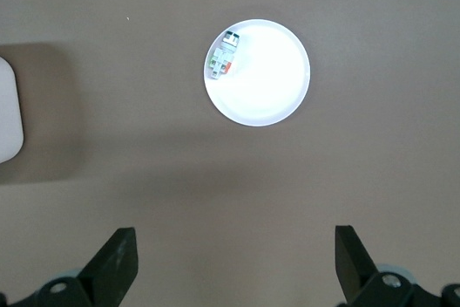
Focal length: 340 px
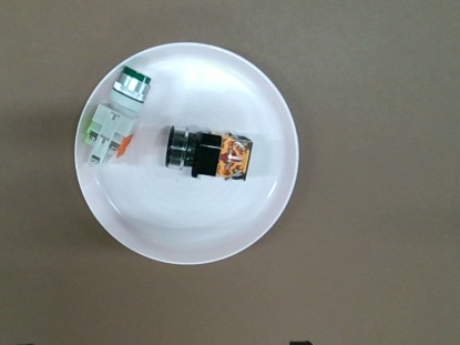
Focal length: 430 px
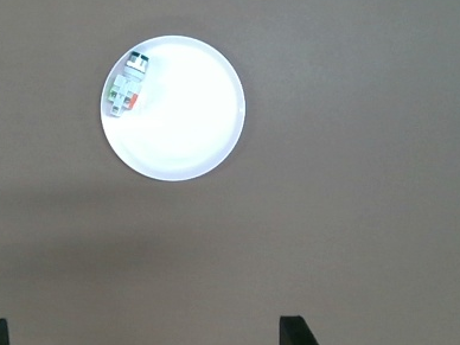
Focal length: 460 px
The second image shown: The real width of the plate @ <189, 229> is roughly seven inches.
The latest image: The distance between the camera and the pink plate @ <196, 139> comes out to twenty-four inches.
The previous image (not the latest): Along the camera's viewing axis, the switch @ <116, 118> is thirteen inches out.
